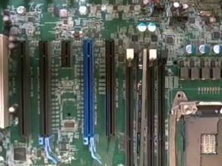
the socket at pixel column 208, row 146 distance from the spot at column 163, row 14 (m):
0.134
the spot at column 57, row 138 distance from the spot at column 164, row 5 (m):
0.164
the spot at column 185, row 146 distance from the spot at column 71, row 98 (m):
0.119
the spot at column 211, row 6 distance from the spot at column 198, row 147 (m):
0.137
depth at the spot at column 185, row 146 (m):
0.286
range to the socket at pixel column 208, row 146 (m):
0.287
